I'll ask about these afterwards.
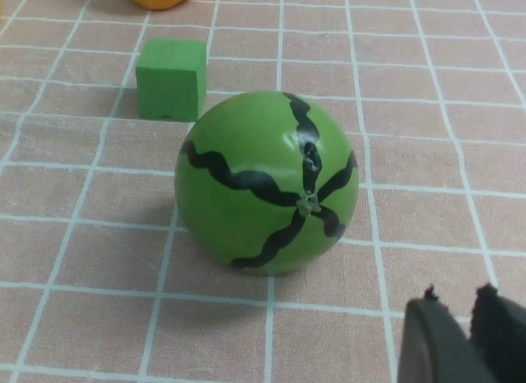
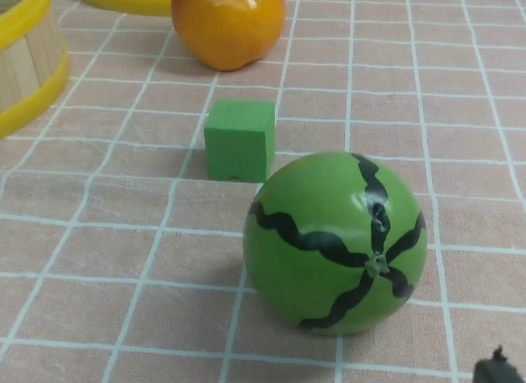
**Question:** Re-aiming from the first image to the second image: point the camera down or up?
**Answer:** up

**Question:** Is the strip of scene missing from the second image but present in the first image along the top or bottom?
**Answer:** bottom

